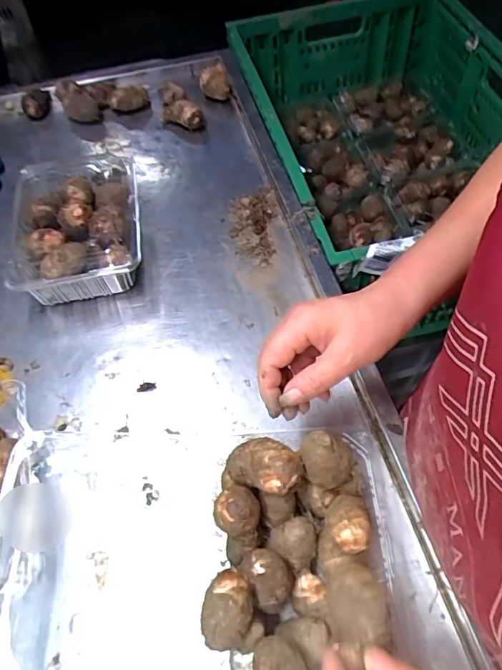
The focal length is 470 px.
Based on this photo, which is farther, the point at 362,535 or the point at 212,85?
the point at 212,85

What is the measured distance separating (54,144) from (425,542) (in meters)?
0.64

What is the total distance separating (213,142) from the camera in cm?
61.6

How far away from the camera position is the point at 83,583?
36.4 centimetres

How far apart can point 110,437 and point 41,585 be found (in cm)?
12.2

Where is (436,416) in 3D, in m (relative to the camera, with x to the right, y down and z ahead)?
(0.103, 0.046, 0.264)

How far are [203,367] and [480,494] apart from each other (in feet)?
0.95

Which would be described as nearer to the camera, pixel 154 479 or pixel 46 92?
pixel 154 479

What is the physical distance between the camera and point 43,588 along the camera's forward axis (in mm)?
366

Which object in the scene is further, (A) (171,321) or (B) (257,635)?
(A) (171,321)

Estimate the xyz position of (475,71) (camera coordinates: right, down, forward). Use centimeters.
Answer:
(36.4, -42.5, 76.8)

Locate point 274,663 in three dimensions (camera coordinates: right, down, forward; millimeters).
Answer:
(14, 189, 273)

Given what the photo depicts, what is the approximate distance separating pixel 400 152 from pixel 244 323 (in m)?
0.53

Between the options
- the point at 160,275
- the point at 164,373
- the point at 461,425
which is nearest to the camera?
the point at 461,425

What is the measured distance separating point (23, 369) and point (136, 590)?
9.13 inches

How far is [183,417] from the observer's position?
43.0 centimetres

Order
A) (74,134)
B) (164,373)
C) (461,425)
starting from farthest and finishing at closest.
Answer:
(74,134)
(164,373)
(461,425)

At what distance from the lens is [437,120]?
90.5 centimetres

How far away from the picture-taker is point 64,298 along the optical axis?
492mm

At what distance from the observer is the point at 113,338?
479 mm

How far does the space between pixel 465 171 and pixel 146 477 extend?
70.1 cm

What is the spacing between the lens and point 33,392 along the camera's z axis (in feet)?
1.46

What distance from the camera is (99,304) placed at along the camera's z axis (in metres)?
0.50
